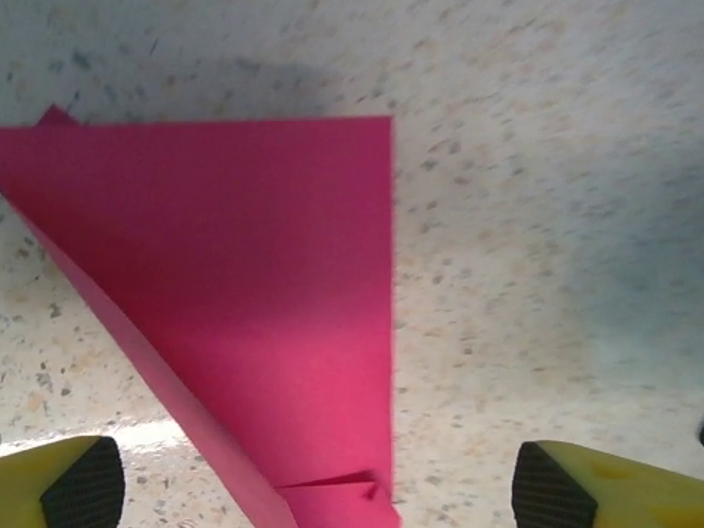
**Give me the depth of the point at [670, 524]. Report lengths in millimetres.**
70 millimetres.

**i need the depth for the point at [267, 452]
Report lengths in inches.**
5.8 inches.

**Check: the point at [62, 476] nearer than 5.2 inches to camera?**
Yes.

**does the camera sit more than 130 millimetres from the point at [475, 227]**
Yes.

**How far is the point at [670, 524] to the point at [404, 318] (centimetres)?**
10.7 centimetres.

